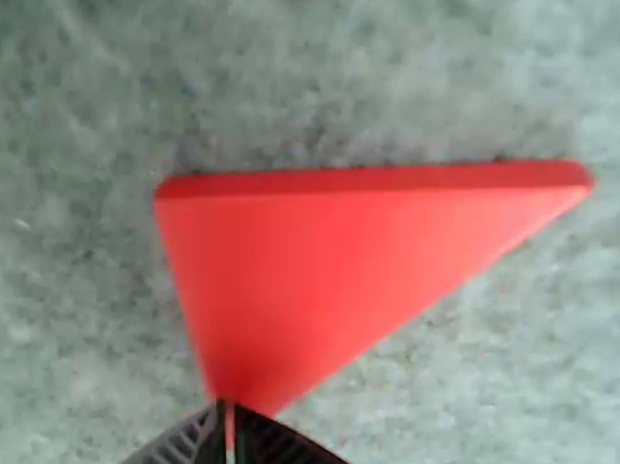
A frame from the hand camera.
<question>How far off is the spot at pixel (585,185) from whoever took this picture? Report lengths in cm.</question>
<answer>8.7 centimeters</answer>
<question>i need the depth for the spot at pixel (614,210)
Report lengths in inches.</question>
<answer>3.6 inches</answer>
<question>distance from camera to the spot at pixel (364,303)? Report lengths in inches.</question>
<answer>4.1 inches</answer>
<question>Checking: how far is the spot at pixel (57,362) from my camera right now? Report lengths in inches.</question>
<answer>5.1 inches</answer>
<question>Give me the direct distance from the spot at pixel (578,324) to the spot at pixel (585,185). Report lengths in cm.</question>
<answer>3.6 centimeters</answer>
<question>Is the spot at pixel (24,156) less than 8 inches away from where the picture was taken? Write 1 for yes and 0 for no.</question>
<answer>1</answer>
